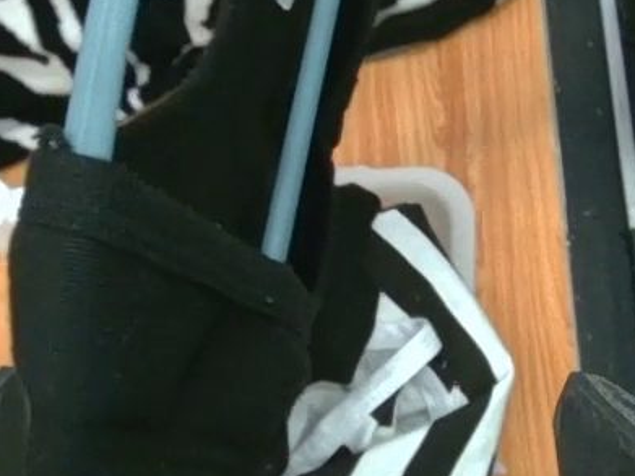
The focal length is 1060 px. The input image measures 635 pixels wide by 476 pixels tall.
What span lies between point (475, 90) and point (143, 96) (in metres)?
0.262

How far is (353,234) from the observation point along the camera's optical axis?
0.470 metres

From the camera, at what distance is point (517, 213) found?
0.678 meters

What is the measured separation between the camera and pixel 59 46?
31.28 inches

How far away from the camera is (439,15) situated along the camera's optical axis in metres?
0.758

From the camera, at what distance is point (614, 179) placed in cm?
66.6

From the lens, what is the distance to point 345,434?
0.445m

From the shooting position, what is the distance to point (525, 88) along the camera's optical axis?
72.1 cm

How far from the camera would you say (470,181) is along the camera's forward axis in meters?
0.702

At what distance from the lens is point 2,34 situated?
2.609 feet

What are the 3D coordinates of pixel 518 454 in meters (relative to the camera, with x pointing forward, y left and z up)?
(0.606, -0.116, -0.125)

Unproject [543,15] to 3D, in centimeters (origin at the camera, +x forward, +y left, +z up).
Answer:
(74.4, -15.7, 15.4)

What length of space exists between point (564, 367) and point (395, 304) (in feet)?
0.576

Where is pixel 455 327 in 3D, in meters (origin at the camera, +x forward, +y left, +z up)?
(0.489, -0.064, -0.042)
